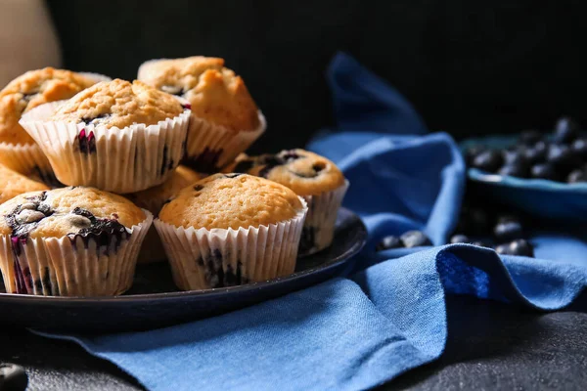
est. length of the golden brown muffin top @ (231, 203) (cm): 5.8
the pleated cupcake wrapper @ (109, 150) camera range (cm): 40.6
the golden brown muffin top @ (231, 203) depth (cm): 40.8
